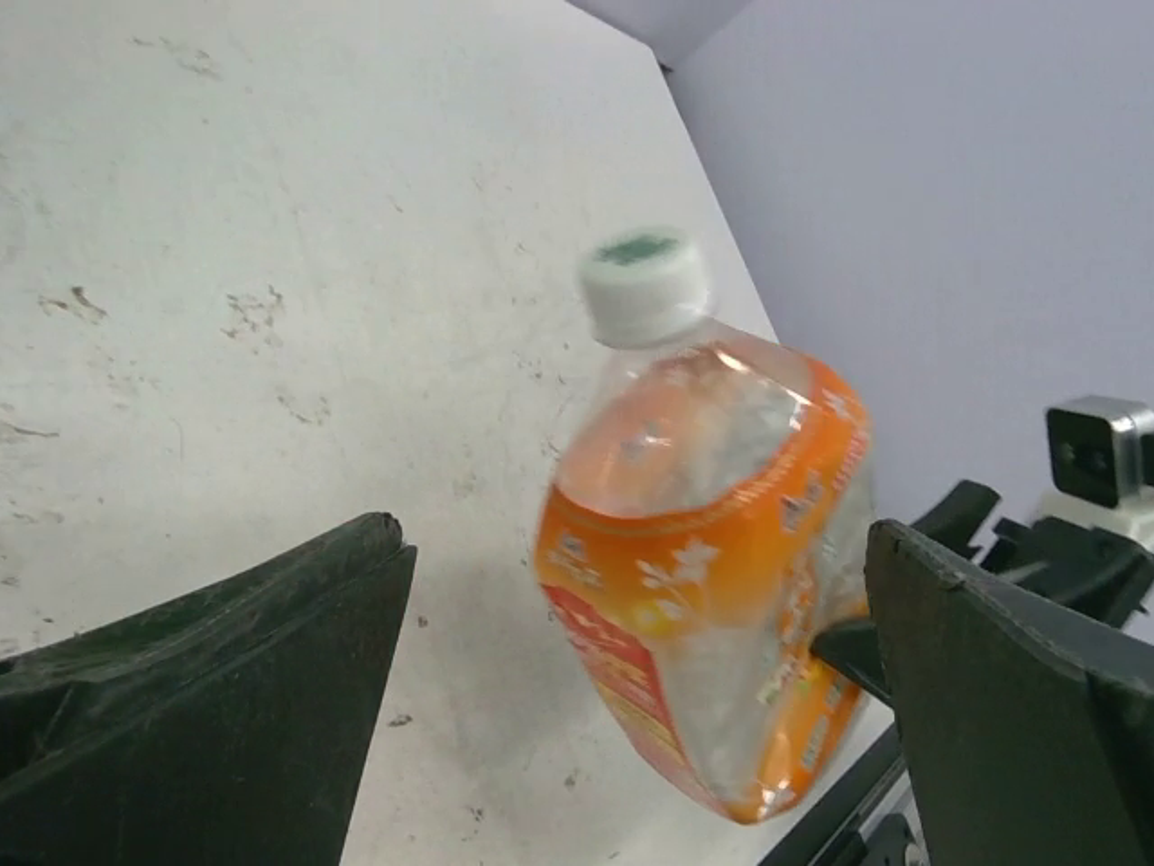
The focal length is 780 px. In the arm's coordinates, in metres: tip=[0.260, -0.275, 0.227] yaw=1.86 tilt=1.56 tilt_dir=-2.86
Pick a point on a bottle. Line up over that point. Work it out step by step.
Bottle: at (709, 513)
Going straight down, the gripper lands at: (183, 753)
Gap right in the picture ≈ 0.032 m
Gap up in the picture ≈ 0.023 m
Picture right, in the arm's axes = (cos(yaw), sin(yaw)) = (cos(1.86), sin(1.86)) = (-0.285, 0.958)
Picture up, in the arm's axes = (-sin(yaw), cos(yaw)) = (-0.958, -0.285)
Move = gap right × picture right + gap up × picture up = 0.032 × (-0.285, 0.958) + 0.023 × (-0.958, -0.285) = (-0.031, 0.024) m
Goal = tip + move = (0.260, -0.275) + (-0.031, 0.024) = (0.229, -0.251) m
Length of the move = √((-0.031)² + 0.024²) = 0.039 m
Lined up before the move (within 0.02 m)? 0.039 ≥ 0.02, so no
